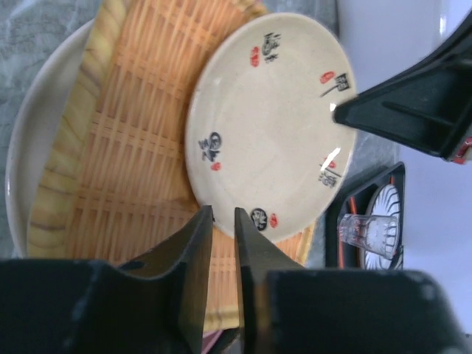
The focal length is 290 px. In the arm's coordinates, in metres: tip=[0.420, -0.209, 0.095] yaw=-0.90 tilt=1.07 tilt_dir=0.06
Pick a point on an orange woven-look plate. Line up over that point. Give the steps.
Orange woven-look plate: pixel (110, 208)
Going straight down, the gripper lands at: (190, 206)
Offset right in the image ≈ -0.048 m
Offset up in the image ≈ 0.006 m
Image right, in the arm's axes = (cos(yaw), sin(yaw)) = (cos(-0.90), sin(-0.90)) = (0.622, -0.783)
Image up, in the arm's axes = (-sin(yaw), cos(yaw)) = (0.783, 0.622)
Move = offset right * image right + offset up * image up = -0.048 * (0.622, -0.783) + 0.006 * (0.783, 0.622) = (-0.025, 0.041) m
Target = tip + move = (0.420, -0.209) + (-0.025, 0.041) = (0.395, -0.168) m
Length of the move = sqrt((-0.025)^2 + 0.041^2) = 0.048 m
Lined up before the move (within 0.02 m)? 0.048 >= 0.02, so no
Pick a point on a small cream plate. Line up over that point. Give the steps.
Small cream plate: pixel (268, 153)
Going straight down, the gripper lands at: (190, 206)
Offset right in the image ≈ 0.061 m
Offset up in the image ≈ 0.032 m
Image right, in the arm's axes = (cos(yaw), sin(yaw)) = (cos(-0.90), sin(-0.90)) = (0.622, -0.783)
Image up, in the arm's axes = (-sin(yaw), cos(yaw)) = (0.783, 0.622)
Move = offset right * image right + offset up * image up = 0.061 * (0.622, -0.783) + 0.032 * (0.783, 0.622) = (0.063, -0.028) m
Target = tip + move = (0.420, -0.209) + (0.063, -0.028) = (0.483, -0.237) m
Length of the move = sqrt(0.063^2 + (-0.028)^2) = 0.069 m
Lined up before the move (within 0.02 m)? 0.069 >= 0.02, so no
